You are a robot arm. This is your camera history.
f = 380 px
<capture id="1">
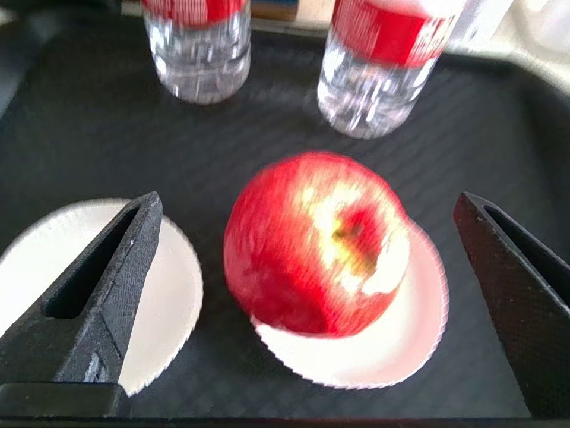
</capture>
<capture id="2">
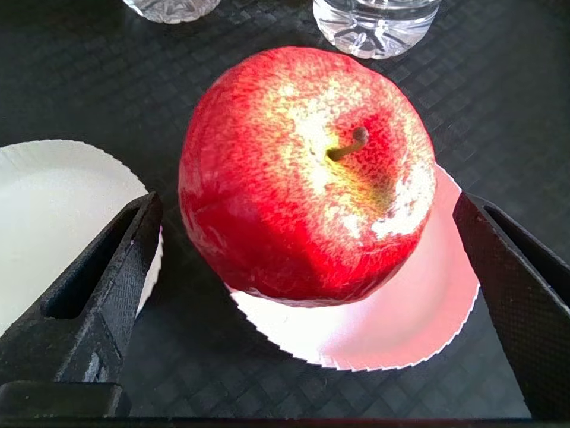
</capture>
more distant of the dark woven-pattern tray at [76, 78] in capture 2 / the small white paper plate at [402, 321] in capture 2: The dark woven-pattern tray.
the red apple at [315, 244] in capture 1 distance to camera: 5.3 in.
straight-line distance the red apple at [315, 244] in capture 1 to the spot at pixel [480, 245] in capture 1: 2.0 in.
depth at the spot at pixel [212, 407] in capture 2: 5.5 in.
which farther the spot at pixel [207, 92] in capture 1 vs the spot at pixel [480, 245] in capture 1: The spot at pixel [207, 92] in capture 1.
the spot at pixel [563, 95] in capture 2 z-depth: 8.2 in.
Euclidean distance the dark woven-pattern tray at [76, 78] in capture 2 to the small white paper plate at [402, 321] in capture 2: 8.0 in.
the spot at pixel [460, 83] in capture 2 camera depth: 8.2 in.
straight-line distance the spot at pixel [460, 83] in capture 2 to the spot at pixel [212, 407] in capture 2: 7.8 in.
